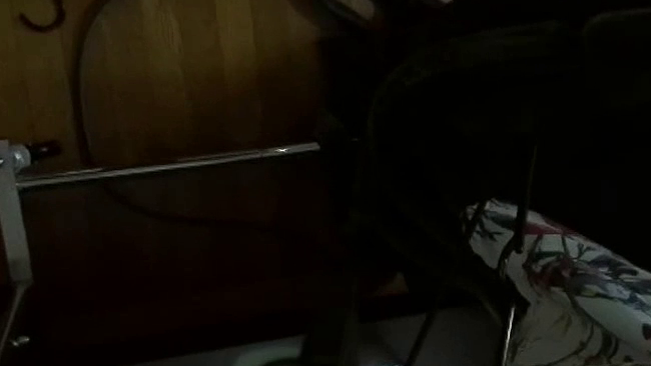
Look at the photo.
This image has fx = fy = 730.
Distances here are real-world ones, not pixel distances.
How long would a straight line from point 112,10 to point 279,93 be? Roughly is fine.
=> 260 mm
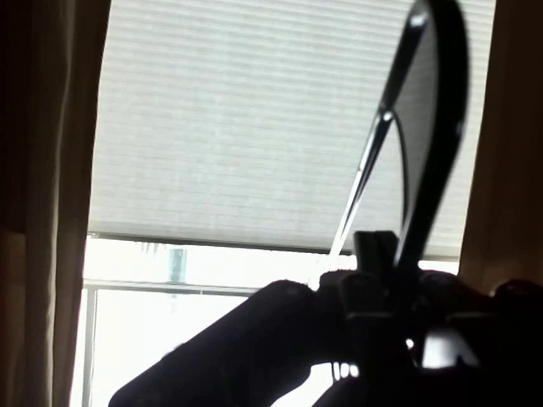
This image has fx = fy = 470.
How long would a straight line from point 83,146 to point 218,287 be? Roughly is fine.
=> 475 mm
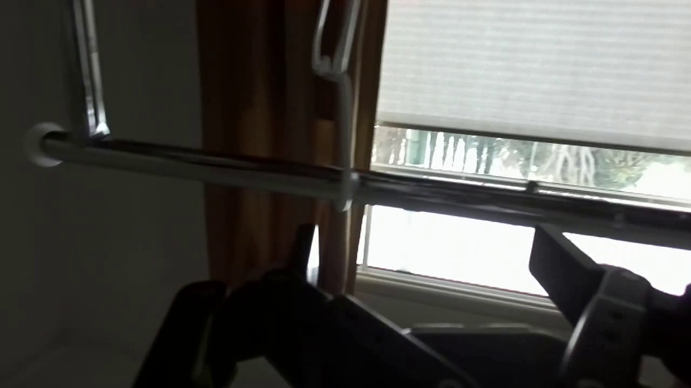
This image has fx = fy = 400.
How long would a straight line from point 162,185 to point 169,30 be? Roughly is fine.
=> 487 mm
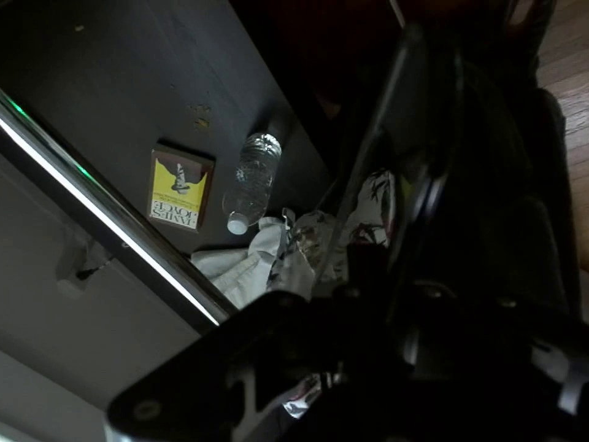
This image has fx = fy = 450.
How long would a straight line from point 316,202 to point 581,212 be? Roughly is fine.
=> 983 mm
